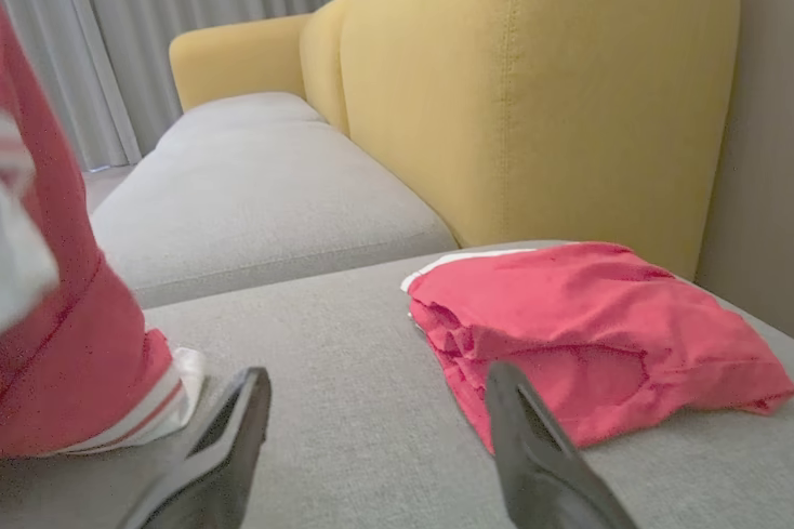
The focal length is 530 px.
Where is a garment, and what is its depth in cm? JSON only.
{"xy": [632, 348], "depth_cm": 26.7}
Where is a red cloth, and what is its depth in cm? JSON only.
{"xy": [79, 359], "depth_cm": 25.3}
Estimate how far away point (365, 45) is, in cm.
117.7
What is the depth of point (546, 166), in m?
0.61
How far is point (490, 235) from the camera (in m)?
0.68
